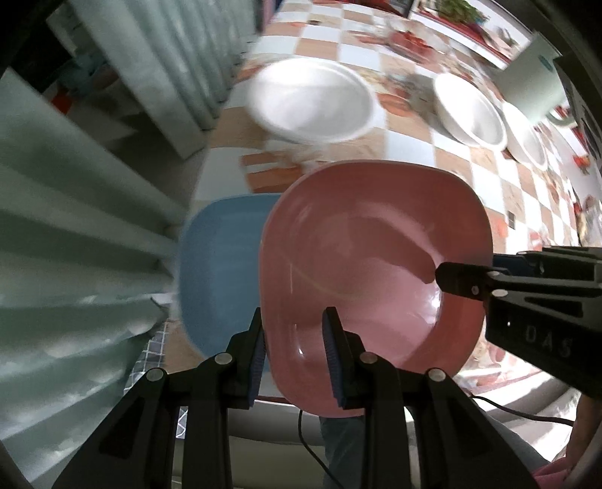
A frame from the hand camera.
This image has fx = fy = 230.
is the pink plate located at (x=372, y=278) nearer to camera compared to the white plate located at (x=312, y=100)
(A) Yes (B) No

(A)

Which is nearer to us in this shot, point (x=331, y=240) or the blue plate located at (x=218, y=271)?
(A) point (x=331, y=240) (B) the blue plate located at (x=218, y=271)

(A)

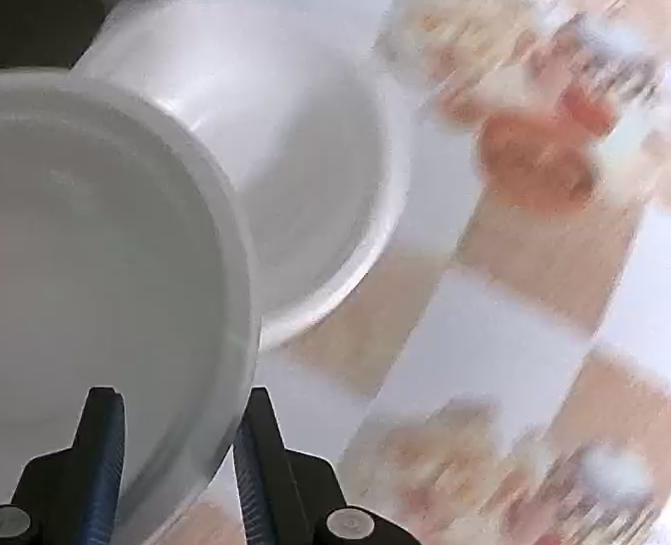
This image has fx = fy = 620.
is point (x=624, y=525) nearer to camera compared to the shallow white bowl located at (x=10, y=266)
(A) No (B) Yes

(A)

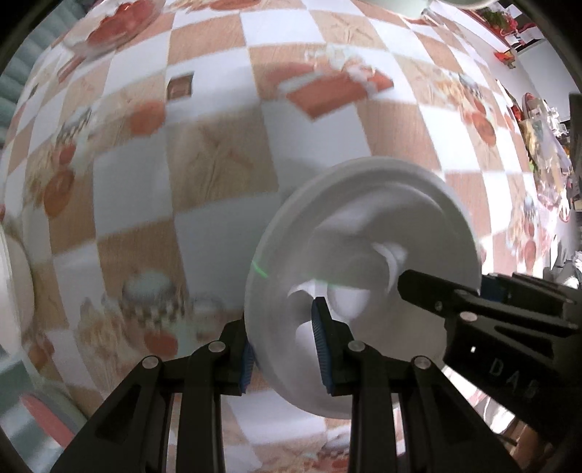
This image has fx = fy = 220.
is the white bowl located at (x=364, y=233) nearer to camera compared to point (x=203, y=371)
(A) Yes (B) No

(B)

